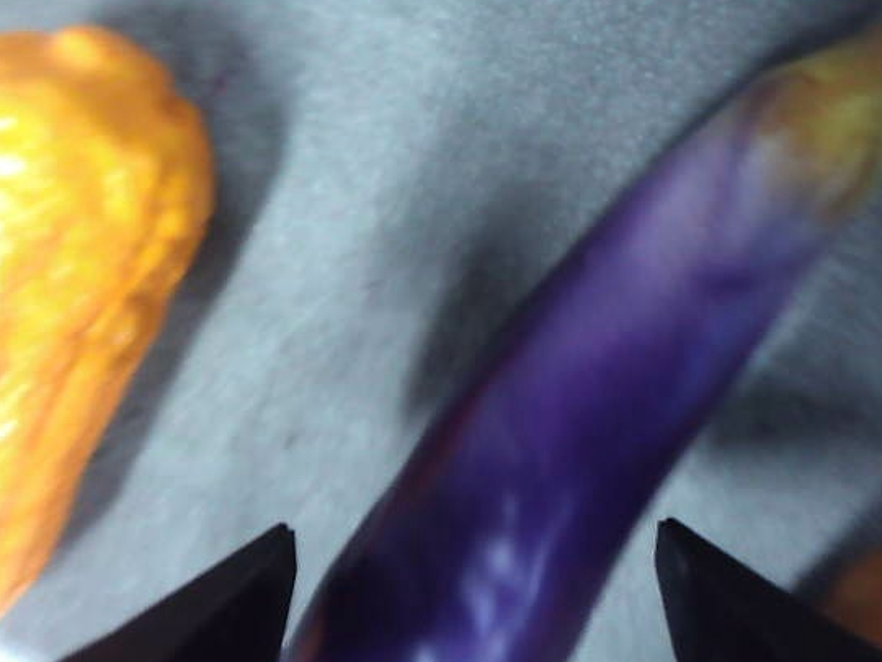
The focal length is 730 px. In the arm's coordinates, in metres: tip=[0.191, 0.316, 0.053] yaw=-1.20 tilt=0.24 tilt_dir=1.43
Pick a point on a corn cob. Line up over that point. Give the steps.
Corn cob: at (38, 306)
Spot straight below the gripper: (481, 545)
Error right in the picture ~ -0.073 m
Error up in the picture ~ 0.038 m
Picture right, in the arm's axes = (cos(yaw), sin(yaw)) = (cos(-1.20), sin(-1.20)) = (0.362, -0.932)
Picture up, in the arm's axes = (-sin(yaw), cos(yaw)) = (0.932, 0.362)
Move = error right * picture right + error up * picture up = -0.073 * (0.362, -0.932) + 0.038 * (0.932, 0.362) = (0.009, 0.082) m
Target = tip + move = (0.191, 0.316) + (0.009, 0.082) = (0.200, 0.398) m
Distance to move = sqrt(0.009**2 + 0.082**2) = 0.082 m
Lined up before the move (within 0.02 m)? 0.082 >= 0.02, so no
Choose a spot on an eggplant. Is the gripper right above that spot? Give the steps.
Eggplant: at (593, 453)
Spot straight below the gripper: (481, 545)
Error right in the picture ~ 0.017 m
Error up in the picture ~ 0.017 m
Picture right, in the arm's axes = (cos(yaw), sin(yaw)) = (cos(-1.20), sin(-1.20)) = (0.362, -0.932)
Picture up, in the arm's axes = (-sin(yaw), cos(yaw)) = (0.932, 0.362)
Move = error right * picture right + error up * picture up = 0.017 * (0.362, -0.932) + 0.017 * (0.932, 0.362) = (0.022, -0.010) m
Target = tip + move = (0.191, 0.316) + (0.022, -0.010) = (0.213, 0.306) m
Distance to move = sqrt(0.022**2 + (-0.010)**2) = 0.024 m
Lined up (within 0.02 m)? 0.024 >= 0.02, so no
